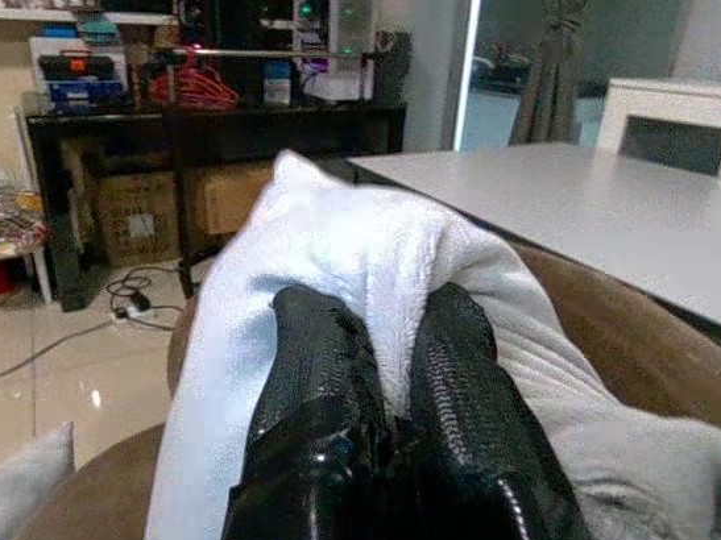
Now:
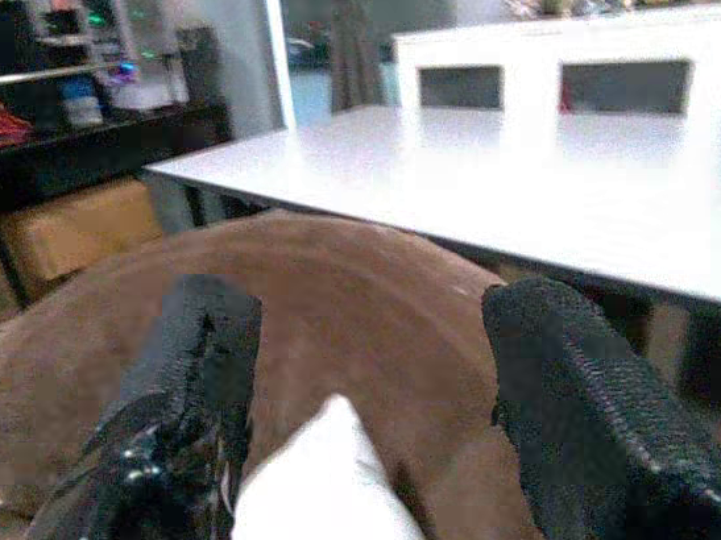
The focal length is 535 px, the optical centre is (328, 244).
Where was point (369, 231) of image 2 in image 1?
[587, 275]
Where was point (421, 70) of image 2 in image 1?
[631, 117]
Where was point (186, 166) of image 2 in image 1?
[385, 166]
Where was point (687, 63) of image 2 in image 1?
out of view
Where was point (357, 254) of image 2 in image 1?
[578, 296]
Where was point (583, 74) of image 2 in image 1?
out of view
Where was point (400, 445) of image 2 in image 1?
hidden
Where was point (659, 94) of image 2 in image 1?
out of view
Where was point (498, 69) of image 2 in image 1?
out of view
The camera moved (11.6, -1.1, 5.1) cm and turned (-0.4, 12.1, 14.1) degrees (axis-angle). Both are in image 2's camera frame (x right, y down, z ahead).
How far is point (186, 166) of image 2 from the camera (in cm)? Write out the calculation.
Same point in image 1: (385, 166)
Lens distortion: small
Corrected for the turn = (385, 166) rotated by (0.4, -12.1, -14.1) degrees = (251, 164)
Parallax in x = 251 - 186 = 65 px
Pixels from centre = 251 - 328 = -77 px
Depth = (focal length × move right - pixels from centre × move ahead) / parallax = (535 × 11.6 - (-77) × 5.1) / 65 = (6206 - (-392.7)) / 65 = 6598.7 / 65 = 101.5 cm
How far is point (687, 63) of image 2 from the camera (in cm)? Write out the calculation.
Same point in image 1: out of view, so can't triangulate
Estimated depth ≈ 90.0 cm
